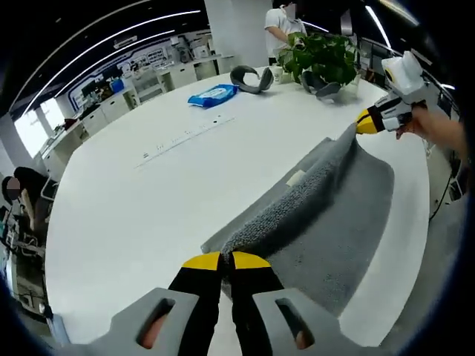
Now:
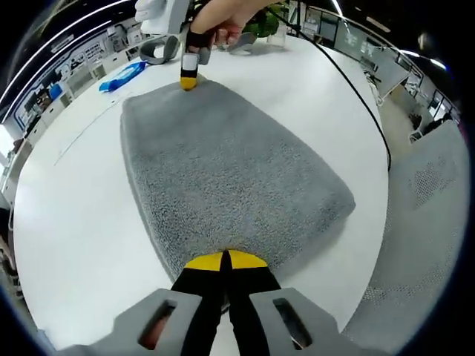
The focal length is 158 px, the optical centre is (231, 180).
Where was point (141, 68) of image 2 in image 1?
[233, 92]
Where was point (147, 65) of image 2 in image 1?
[239, 90]
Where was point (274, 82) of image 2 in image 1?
[363, 143]
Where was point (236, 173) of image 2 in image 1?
[357, 226]
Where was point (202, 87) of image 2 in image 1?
hidden
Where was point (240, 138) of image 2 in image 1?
[356, 199]
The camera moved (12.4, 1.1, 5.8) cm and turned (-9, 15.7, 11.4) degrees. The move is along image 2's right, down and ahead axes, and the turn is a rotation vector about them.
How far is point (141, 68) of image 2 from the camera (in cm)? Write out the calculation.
In image 1: (233, 92)
Lens distortion: too large to triangulate
Depth by eye ≈ 38.1 cm
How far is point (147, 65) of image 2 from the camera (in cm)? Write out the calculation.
In image 1: (239, 90)
Lens distortion: too large to triangulate
Depth by eye ≈ 42.4 cm
